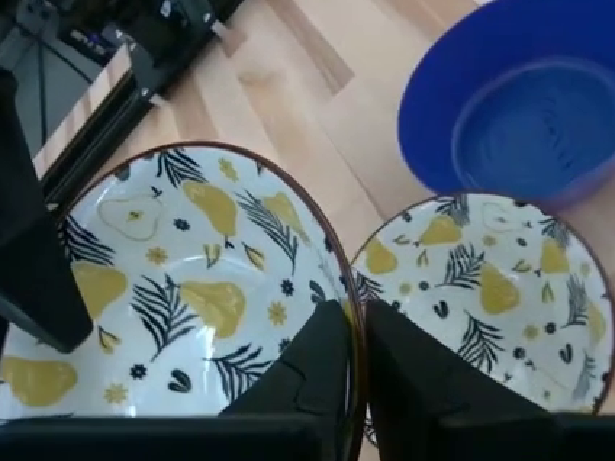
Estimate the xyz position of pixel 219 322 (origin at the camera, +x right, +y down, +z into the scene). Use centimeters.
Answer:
(-3.1, 3.2, 16.5)

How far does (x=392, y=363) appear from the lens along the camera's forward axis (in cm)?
7.6

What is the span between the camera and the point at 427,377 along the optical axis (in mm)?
68

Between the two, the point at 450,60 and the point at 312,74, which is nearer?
the point at 450,60

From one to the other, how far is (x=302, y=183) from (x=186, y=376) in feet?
0.73

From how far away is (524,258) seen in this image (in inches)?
8.58

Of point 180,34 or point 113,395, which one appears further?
point 180,34

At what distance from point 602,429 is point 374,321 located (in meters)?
0.06

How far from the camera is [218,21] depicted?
512 mm

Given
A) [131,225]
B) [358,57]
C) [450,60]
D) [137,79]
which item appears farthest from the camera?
[137,79]

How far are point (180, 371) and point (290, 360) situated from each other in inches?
4.18

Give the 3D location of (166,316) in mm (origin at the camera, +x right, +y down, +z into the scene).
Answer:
(-52, 32, 172)

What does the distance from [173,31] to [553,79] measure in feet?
1.37

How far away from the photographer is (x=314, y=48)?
1.362 ft

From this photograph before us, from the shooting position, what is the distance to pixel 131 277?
17.4cm

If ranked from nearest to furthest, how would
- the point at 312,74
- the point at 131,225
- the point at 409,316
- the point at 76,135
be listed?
the point at 131,225 < the point at 409,316 < the point at 312,74 < the point at 76,135

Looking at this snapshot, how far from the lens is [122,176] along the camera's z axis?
0.15 meters

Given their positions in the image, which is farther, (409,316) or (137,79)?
(137,79)

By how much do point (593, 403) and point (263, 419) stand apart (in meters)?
0.17

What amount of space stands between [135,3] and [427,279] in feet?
1.44

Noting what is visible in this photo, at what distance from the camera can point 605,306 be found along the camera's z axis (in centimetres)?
16.5

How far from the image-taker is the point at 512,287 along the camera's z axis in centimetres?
22.8

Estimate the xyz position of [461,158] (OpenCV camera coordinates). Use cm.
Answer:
(9.3, -4.3, 28.3)
